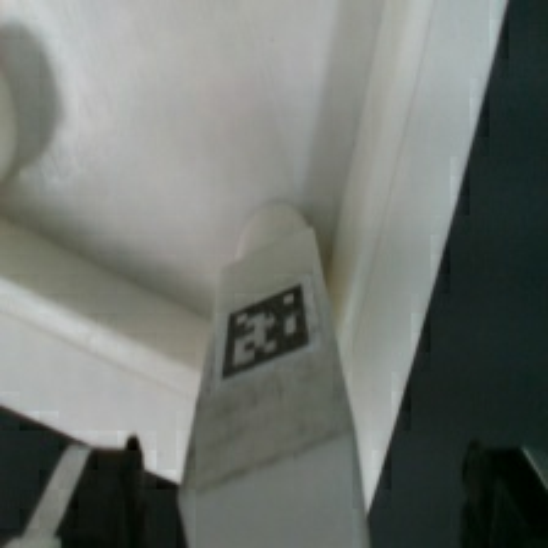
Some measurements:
**Question:** camera to the spot at pixel (x=140, y=106) distance pls
Measure in cm. Answer in JSON.
**Answer:** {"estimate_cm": 14.0}

**Question:** Tell me how far into the scene the spot at pixel (x=319, y=446) sits, measured from the camera. Measure in cm. Answer in JSON.
**Answer:** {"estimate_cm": 6.2}

**Question:** What depth would a depth sensor at the camera report for the spot at pixel (x=404, y=505) in cm? Answer in JSON.
**Answer:** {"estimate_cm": 17.7}

**Question:** What's the as-the-crow-flies distance from the spot at pixel (x=28, y=478) to the spot at pixel (x=319, y=446) in cm? Answer in JSON.
**Answer:** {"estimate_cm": 16.2}

